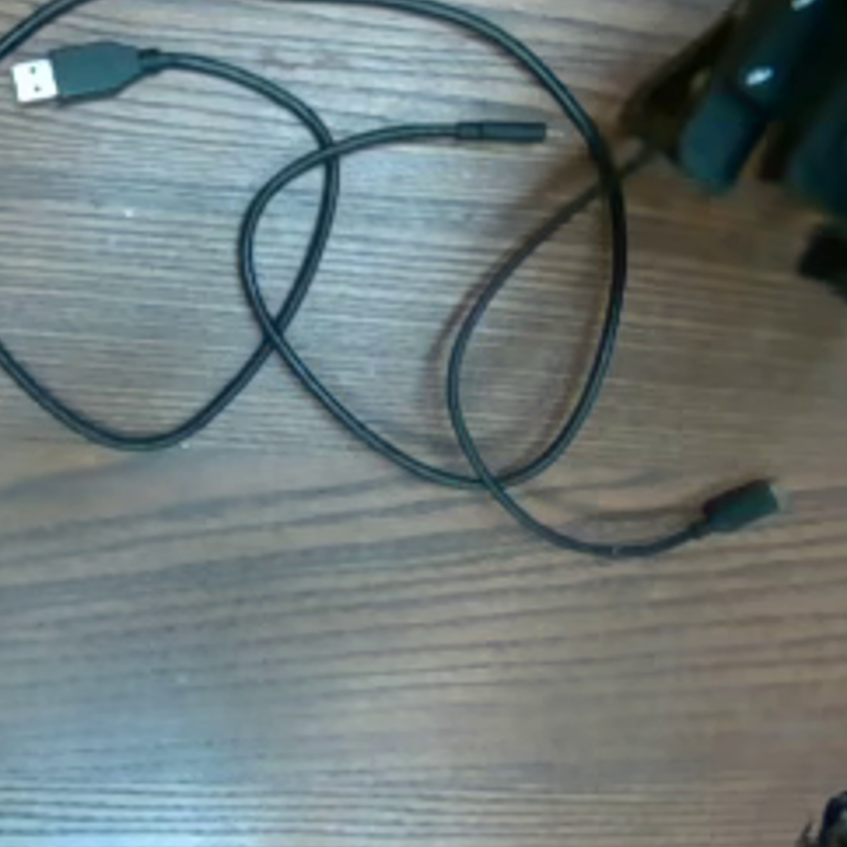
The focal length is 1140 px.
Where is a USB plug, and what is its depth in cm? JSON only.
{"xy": [89, 71], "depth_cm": 36.7}
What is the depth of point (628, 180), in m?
0.394
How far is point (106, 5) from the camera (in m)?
0.371
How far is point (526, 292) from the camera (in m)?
0.396
